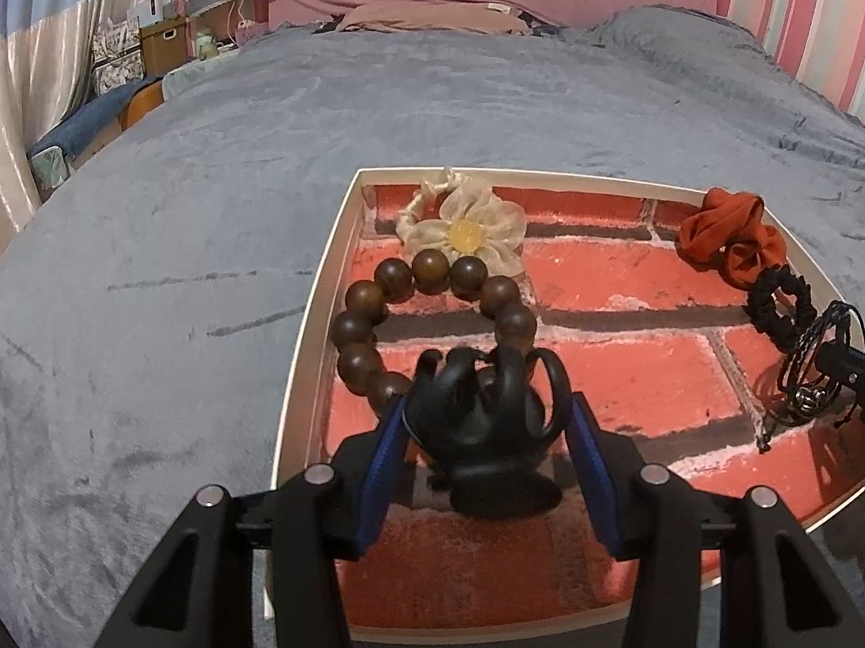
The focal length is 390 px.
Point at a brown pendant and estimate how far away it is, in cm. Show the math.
Location: (429, 268)
Opposite edges: (430, 249), (430, 294)
Size in the image = 294 - 249 = 45 px
Real size ~ 2.3 cm
Depth = focal length * real size / size in the image = 390 * 2.3 / 45 = 19.9 cm
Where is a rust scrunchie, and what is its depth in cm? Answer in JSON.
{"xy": [729, 226], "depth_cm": 21.1}
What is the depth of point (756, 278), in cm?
22.1
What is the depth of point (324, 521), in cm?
6.3
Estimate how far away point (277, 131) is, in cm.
35.3
